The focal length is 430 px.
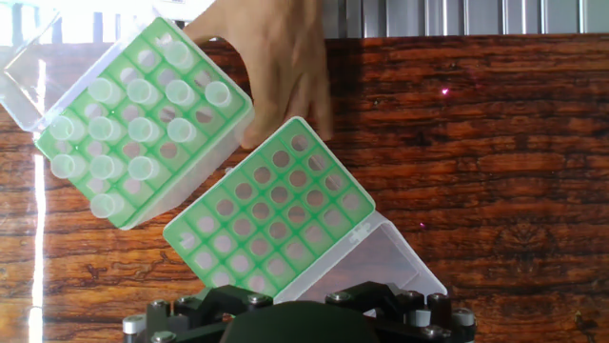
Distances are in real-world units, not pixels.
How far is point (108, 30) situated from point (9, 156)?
15.7 cm

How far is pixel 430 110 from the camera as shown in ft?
1.408

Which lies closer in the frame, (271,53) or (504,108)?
(271,53)

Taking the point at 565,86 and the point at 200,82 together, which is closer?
the point at 200,82

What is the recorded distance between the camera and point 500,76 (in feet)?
1.413

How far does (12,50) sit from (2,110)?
59mm

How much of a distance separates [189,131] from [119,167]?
51mm

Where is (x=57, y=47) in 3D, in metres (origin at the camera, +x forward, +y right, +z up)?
(0.423, -0.244, 0.117)

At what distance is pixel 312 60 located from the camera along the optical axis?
0.360m

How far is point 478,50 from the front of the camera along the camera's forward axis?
0.430 m

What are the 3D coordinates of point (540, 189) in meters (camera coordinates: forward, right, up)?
(0.431, 0.233, -0.022)

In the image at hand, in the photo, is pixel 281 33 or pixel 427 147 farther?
pixel 427 147

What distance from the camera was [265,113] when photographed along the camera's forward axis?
33.9 centimetres

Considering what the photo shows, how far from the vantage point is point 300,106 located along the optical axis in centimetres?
36.4

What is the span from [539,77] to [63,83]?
1.533ft

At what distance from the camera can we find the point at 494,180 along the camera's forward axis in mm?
430

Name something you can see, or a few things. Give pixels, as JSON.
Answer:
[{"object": "green rack", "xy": [204, 157]}]

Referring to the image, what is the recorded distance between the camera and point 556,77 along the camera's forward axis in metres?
0.432
